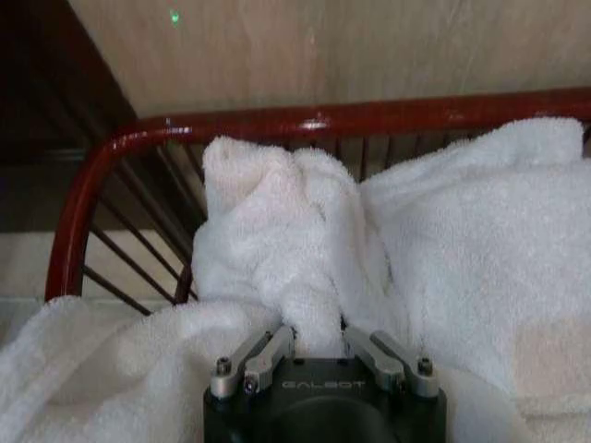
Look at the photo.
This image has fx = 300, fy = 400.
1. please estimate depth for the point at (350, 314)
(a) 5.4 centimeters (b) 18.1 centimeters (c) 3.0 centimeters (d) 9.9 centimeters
b
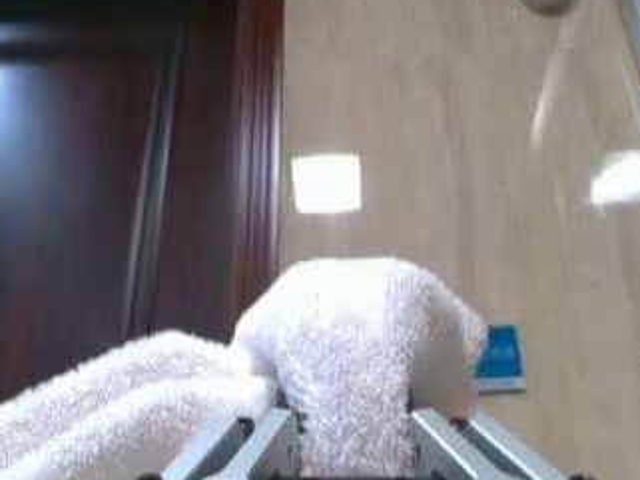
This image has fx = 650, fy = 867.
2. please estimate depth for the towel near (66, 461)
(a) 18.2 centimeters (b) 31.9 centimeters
a
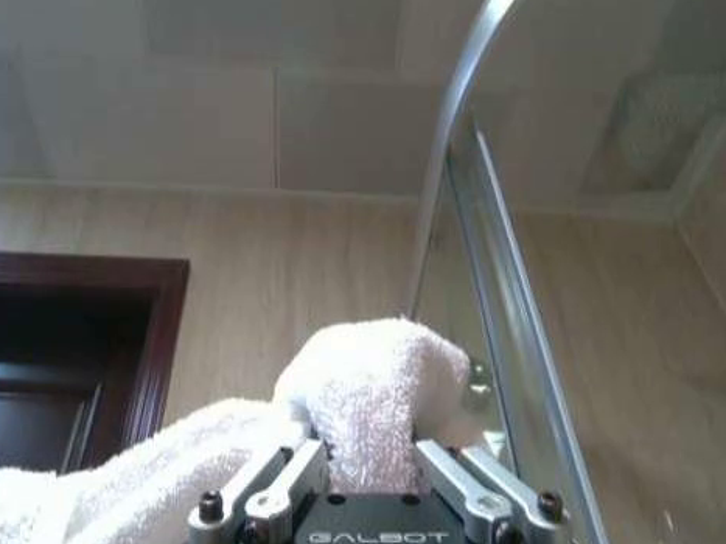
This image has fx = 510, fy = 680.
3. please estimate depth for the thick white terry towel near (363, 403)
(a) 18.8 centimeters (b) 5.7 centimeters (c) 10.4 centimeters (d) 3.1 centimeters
a
